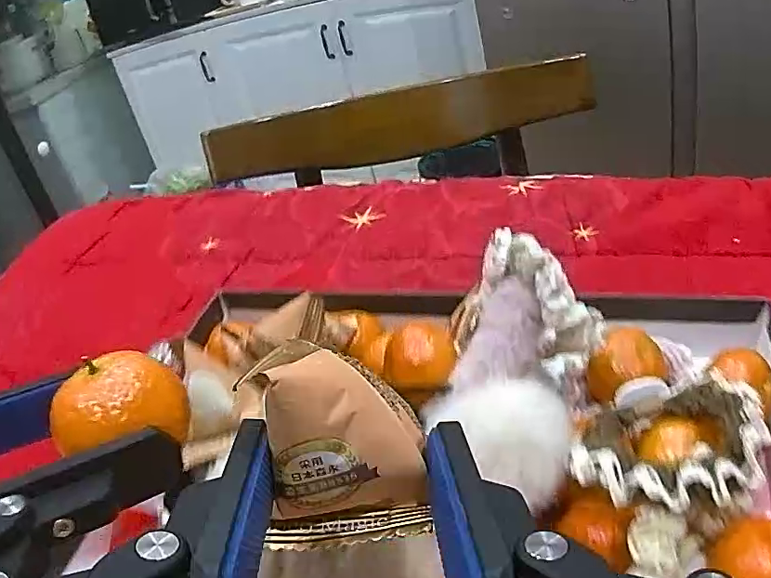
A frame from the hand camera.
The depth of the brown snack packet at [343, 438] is 11.7cm.
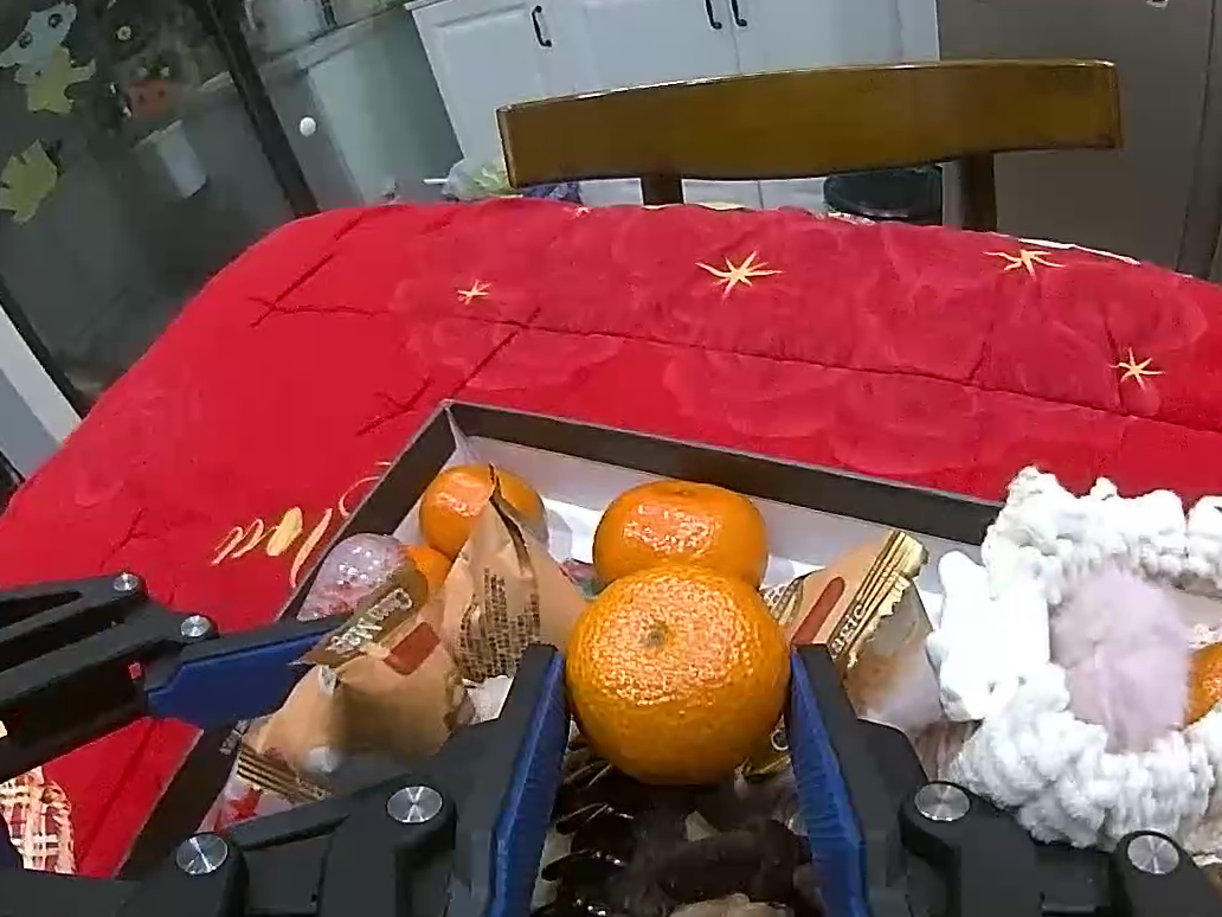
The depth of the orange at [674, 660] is 11.0cm.
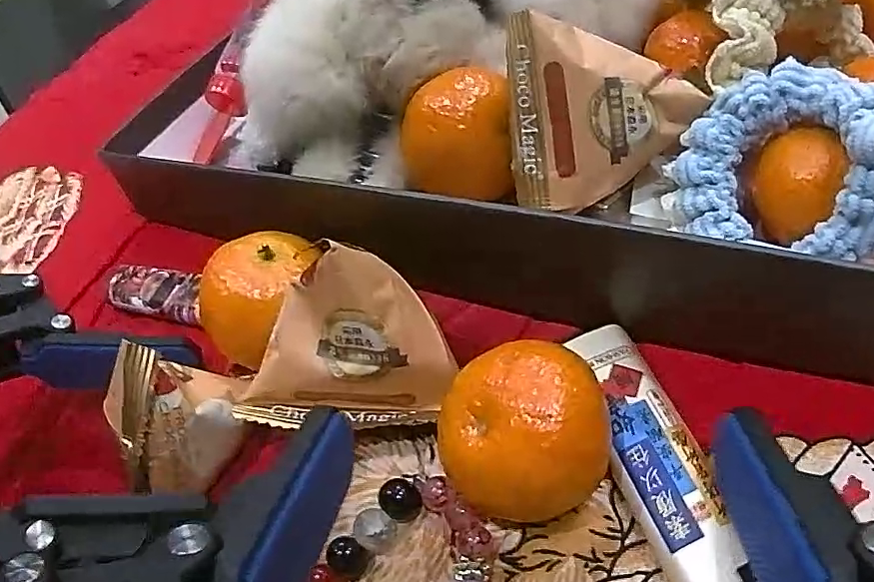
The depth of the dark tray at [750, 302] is 12.7cm.
